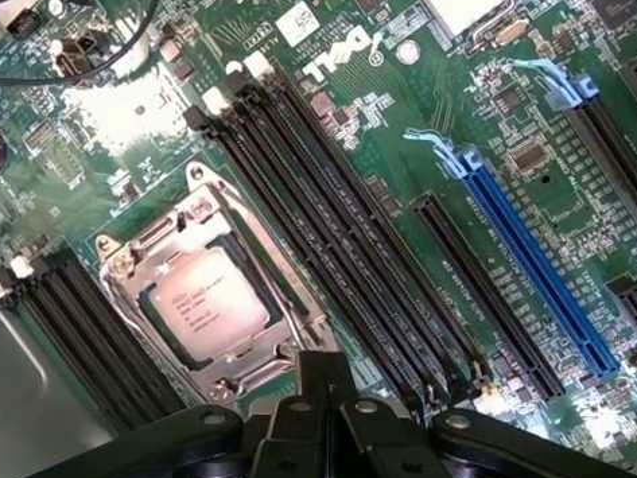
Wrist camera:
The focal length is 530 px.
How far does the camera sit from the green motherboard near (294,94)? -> 19.6 centimetres
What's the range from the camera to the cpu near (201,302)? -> 21.9 centimetres
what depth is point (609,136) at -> 17.7 centimetres
